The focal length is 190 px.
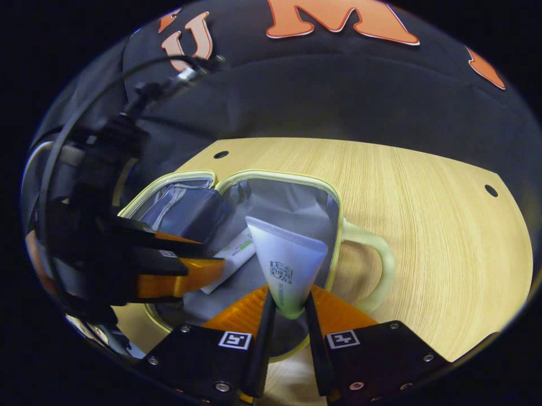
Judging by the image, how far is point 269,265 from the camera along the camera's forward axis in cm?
9.5

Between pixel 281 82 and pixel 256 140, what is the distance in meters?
0.26

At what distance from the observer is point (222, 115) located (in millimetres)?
606

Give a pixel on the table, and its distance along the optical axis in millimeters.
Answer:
(431, 225), 226 millimeters

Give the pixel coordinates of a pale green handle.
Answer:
[387, 265]

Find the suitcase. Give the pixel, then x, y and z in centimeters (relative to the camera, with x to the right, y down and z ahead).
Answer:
(284,175), at (2.1, -5.0, 28.6)

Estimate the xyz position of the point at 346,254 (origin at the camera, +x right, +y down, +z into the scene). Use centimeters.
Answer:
(10.5, 7.9, 23.5)

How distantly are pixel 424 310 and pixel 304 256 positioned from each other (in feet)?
0.73

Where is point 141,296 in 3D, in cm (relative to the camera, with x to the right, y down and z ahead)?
(-10.4, 7.8, 10.0)

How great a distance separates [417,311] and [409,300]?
0.02 meters

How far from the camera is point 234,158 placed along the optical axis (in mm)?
568

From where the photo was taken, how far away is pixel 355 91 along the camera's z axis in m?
0.37

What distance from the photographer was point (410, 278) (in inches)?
7.00

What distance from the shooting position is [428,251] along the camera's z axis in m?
0.20

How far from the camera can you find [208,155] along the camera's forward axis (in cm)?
64.1

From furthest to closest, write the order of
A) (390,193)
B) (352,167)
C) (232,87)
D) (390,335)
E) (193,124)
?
(193,124), (232,87), (352,167), (390,193), (390,335)

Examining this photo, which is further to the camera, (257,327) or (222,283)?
(222,283)

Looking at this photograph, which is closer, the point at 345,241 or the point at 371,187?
the point at 345,241

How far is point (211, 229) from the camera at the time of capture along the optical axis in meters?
0.30

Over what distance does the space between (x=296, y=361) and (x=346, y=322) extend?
5.27 inches
